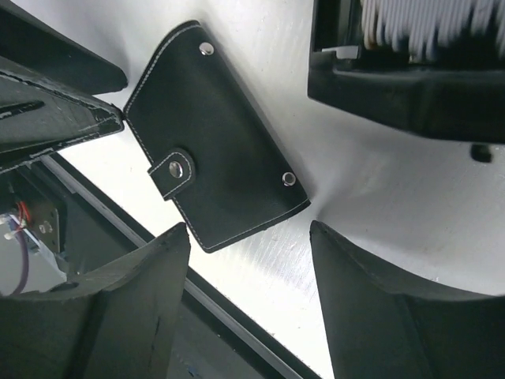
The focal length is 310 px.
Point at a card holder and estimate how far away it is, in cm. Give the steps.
Pixel: (214, 143)
Opposite edges: (150, 60), (257, 231)
Apparent size = √((257 - 150)² + (231 - 60)²) = 202 px
Real size ≈ 10.6 cm
Depth = focal length · real size / apparent size = 310 · 10.6 / 202 = 16.3 cm
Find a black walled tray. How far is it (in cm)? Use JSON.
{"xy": [409, 87], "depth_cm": 5.2}
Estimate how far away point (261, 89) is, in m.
0.148
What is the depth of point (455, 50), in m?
0.062
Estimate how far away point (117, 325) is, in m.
0.070
